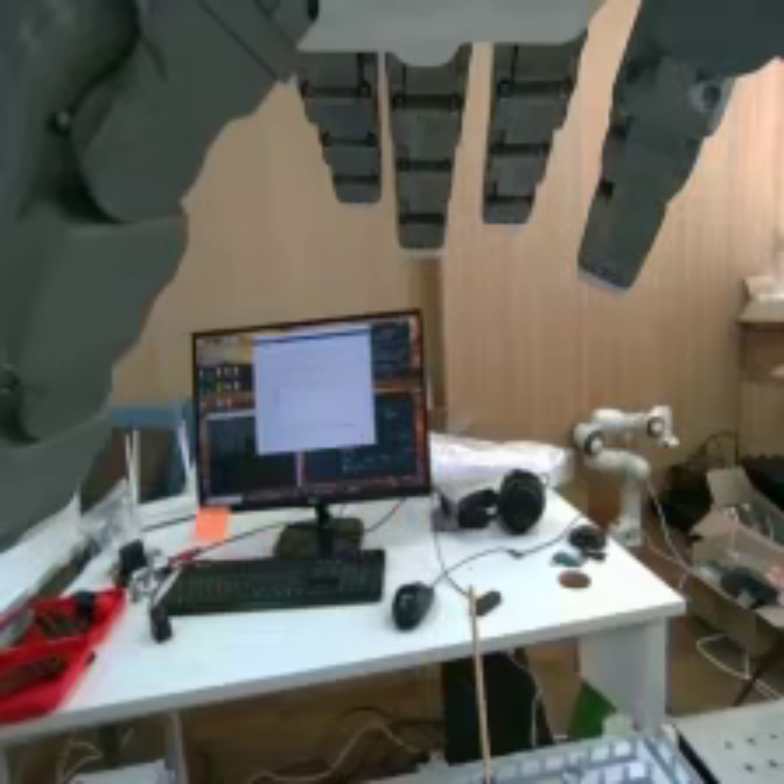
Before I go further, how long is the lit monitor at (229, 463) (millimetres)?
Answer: 521
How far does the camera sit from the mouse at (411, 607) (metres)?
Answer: 0.811
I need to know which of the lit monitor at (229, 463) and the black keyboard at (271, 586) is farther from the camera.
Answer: lit monitor
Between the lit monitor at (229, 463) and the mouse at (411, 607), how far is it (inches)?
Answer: 20.4
